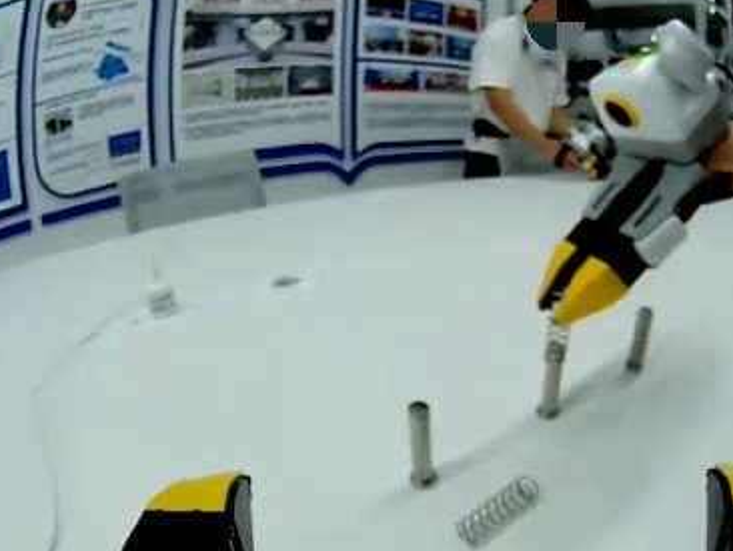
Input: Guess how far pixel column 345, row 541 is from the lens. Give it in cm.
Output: In camera coordinates, pixel column 345, row 541 has a depth of 20 centimeters.
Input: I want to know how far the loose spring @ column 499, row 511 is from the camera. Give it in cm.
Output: The loose spring @ column 499, row 511 lies at roughly 20 centimeters from the camera.
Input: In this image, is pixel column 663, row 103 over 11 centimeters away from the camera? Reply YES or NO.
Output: YES
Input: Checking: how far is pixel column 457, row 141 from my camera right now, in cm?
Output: In camera coordinates, pixel column 457, row 141 has a depth of 269 centimeters.
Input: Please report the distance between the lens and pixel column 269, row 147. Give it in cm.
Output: Seen from the camera, pixel column 269, row 147 lies at a depth of 217 centimeters.
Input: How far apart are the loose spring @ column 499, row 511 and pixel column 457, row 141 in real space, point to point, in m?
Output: The 3D distance between the loose spring @ column 499, row 511 and pixel column 457, row 141 comes to 2.75 meters.
